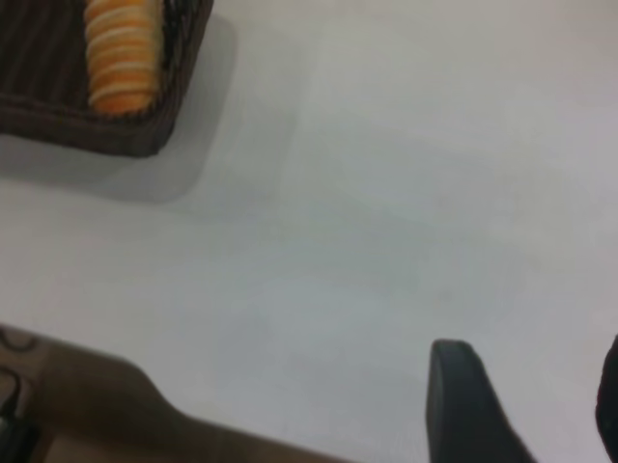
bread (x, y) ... (121,48)
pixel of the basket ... (106,129)
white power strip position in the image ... Can't see any white power strip
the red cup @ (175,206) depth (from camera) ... Not in this picture
